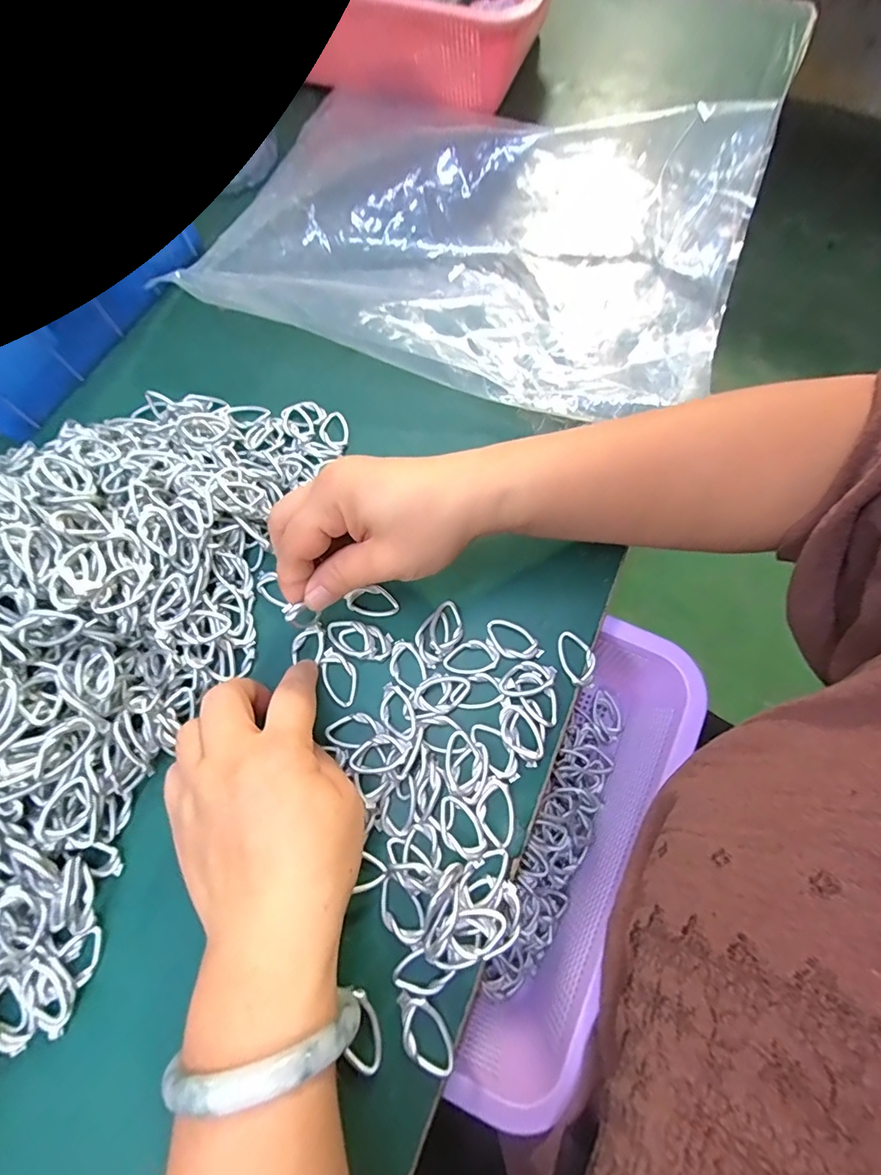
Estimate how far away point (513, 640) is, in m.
0.283
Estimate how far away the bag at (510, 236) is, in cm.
36.7
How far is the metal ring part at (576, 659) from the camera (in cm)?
28.0
